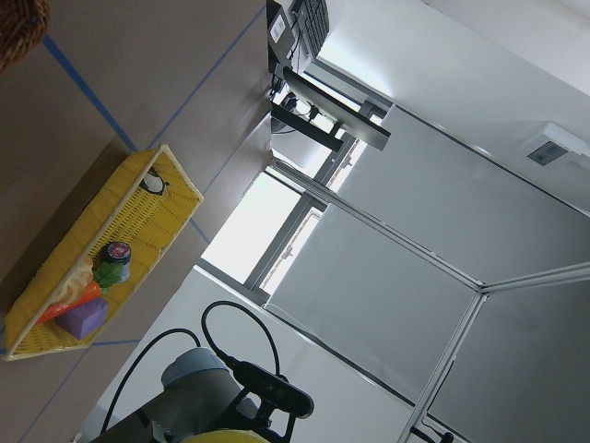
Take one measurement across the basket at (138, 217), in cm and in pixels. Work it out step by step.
Real size ~ 38.6 cm
Opposite edges: (29, 356), (176, 163)
Apparent size = sqrt((176 - 29)**2 + (356 - 163)**2) = 243 px
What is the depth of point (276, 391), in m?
0.422
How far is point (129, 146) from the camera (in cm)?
70.7
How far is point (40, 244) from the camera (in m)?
0.640
